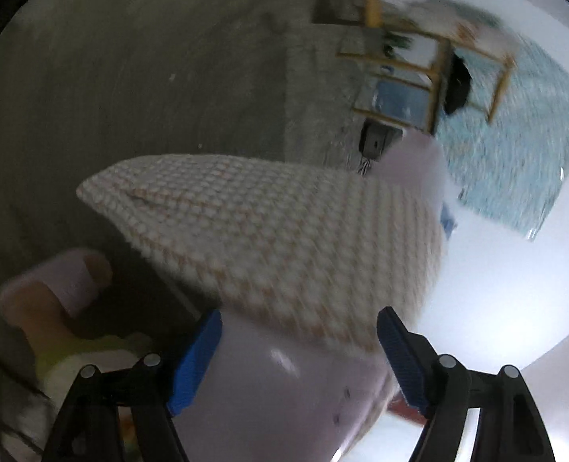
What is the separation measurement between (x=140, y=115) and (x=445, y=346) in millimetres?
3096

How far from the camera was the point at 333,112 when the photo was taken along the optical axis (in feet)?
2.94

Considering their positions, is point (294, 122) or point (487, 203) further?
point (487, 203)

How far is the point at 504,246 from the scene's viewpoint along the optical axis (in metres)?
1.26

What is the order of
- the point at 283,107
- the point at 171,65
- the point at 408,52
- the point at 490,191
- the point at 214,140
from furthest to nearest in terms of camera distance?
the point at 490,191, the point at 408,52, the point at 283,107, the point at 214,140, the point at 171,65

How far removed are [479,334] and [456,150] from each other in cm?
178.3

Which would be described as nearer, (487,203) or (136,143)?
(136,143)

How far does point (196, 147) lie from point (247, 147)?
0.536 feet

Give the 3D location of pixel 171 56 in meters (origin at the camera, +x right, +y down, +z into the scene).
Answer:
(-0.217, -0.334, 0.342)

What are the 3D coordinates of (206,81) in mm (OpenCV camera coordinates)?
(-167, -320, 434)

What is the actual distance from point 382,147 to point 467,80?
2.144 feet

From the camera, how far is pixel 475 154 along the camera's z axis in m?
1.16

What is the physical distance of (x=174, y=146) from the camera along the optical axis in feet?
1.46

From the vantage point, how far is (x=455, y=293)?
1712mm

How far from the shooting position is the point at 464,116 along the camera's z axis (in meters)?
1.08

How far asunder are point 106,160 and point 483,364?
3247 millimetres

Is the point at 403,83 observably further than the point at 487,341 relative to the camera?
No

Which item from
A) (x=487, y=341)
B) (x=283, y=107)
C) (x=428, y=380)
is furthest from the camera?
(x=487, y=341)

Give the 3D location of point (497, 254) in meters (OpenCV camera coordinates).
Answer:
(1.592, 0.141, 1.326)

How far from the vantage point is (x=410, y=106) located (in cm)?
111.6

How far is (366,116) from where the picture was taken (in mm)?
1158

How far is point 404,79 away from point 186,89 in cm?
114.6

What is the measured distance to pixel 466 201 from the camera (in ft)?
4.43
